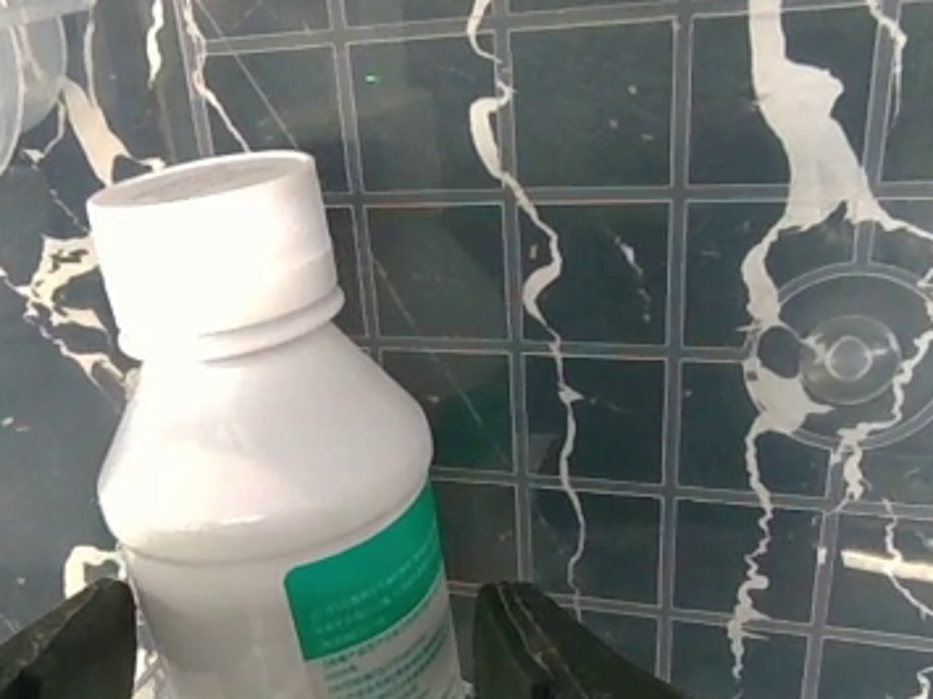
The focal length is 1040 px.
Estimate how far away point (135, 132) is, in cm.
15.6
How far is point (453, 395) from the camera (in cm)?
15.8
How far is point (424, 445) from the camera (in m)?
0.139
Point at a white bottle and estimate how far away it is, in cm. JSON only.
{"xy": [266, 505], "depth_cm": 12.7}
